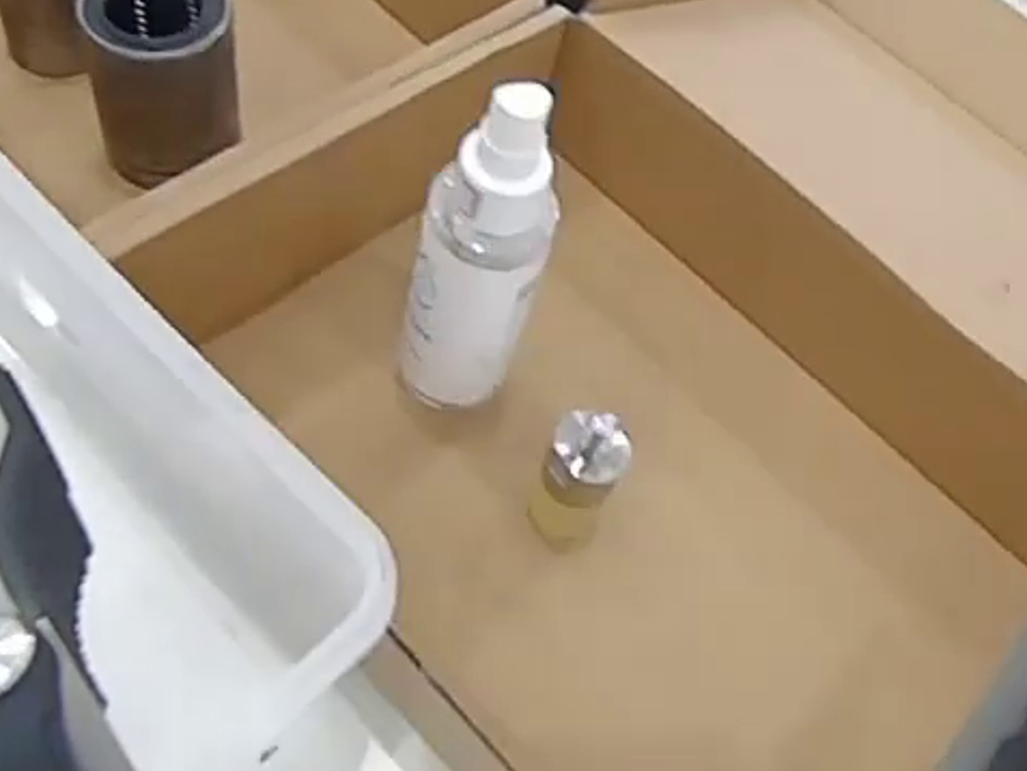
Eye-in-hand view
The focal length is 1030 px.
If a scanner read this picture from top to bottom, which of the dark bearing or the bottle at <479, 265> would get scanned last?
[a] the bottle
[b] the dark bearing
a
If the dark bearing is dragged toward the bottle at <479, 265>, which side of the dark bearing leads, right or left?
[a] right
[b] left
a
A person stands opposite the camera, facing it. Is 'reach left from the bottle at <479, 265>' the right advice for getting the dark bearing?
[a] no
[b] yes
a
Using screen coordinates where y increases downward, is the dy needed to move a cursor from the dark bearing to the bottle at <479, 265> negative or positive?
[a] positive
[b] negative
a
